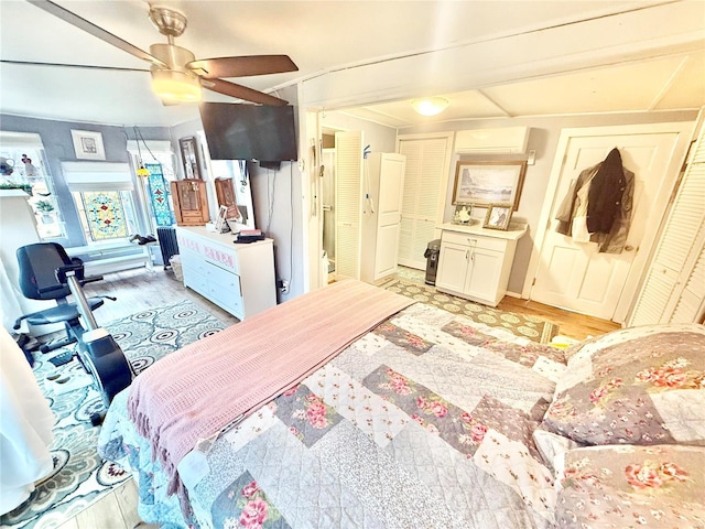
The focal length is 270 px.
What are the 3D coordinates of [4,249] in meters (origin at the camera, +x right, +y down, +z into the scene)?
(-2.87, -0.12, 2.24)

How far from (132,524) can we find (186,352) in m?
0.78

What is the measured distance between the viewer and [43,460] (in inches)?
50.6

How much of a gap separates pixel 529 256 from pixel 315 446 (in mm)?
3376

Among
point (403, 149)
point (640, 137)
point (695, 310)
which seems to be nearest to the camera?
point (695, 310)

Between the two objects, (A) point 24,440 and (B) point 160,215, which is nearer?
(A) point 24,440

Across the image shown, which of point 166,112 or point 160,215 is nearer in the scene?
point 166,112

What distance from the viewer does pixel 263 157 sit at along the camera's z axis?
7.58ft

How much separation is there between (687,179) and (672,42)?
1.51 metres

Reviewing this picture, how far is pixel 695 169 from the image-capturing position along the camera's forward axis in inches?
73.0

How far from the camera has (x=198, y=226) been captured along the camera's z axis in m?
3.43

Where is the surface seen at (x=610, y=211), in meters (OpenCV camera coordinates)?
(2.55, -0.53, 2.67)

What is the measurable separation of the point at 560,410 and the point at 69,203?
556cm

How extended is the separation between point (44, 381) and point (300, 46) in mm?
2904

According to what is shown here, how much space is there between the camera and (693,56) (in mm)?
1367

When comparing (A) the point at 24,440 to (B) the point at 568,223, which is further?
(B) the point at 568,223

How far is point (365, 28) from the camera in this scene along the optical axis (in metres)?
1.36

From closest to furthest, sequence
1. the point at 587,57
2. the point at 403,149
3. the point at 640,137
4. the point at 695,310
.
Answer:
the point at 587,57, the point at 695,310, the point at 640,137, the point at 403,149

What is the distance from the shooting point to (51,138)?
3459mm

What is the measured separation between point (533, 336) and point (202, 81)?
10.7 feet

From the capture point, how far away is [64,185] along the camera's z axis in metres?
3.65

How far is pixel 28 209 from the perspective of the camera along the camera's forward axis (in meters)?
2.33

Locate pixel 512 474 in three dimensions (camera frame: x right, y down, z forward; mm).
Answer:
(453, 593, 765)
